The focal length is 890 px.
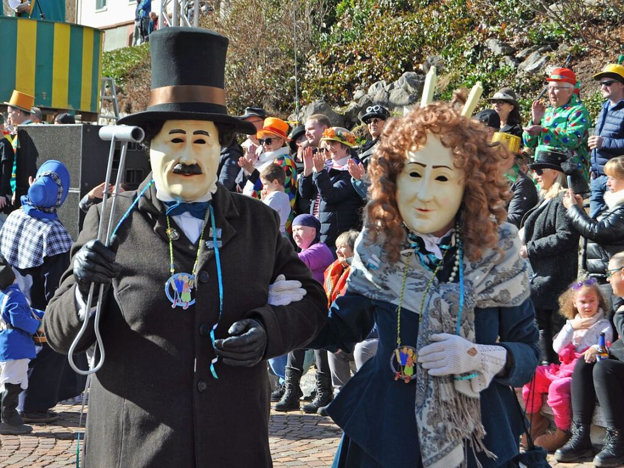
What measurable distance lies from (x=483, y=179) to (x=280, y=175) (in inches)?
182

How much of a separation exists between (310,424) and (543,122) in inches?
149

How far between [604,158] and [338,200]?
231 centimetres

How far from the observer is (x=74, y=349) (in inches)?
124

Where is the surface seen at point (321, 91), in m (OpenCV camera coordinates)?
(0.17, -2.57, 16.16)

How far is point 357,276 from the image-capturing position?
3.24m

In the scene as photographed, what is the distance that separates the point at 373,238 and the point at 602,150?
5081 millimetres

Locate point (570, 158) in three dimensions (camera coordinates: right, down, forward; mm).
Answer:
(2296, -666, 7926)

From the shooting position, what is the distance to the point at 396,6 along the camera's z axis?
16156 millimetres

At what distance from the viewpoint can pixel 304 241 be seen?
7.05m

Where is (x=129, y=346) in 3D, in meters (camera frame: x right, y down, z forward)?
(-0.64, 0.40, 3.13)

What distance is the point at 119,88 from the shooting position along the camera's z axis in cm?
2377

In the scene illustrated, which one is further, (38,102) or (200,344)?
(38,102)

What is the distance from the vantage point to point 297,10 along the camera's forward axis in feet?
57.8

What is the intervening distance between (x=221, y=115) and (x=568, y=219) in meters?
3.86

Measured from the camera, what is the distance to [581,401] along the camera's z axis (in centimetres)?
552

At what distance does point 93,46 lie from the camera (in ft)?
43.3

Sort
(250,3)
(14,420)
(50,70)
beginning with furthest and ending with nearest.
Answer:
(250,3) → (50,70) → (14,420)

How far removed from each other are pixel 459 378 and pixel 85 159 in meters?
6.61

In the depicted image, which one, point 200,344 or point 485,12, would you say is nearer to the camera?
point 200,344

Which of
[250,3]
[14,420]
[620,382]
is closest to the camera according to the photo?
[620,382]

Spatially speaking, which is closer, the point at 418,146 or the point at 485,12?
the point at 418,146

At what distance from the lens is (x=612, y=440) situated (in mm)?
5305
